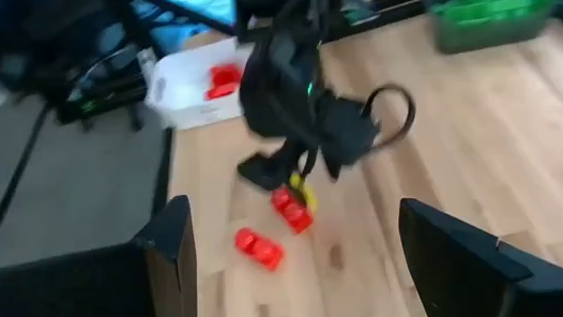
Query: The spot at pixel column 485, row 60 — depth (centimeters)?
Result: 56.7 cm
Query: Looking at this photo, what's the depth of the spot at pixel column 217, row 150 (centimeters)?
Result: 62.0 cm
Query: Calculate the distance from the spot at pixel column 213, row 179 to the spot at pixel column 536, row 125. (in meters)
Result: 0.496 m
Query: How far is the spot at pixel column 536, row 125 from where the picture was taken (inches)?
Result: 18.6 in
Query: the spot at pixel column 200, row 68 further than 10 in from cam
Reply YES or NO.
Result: YES
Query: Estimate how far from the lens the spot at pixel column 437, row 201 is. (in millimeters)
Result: 452 mm
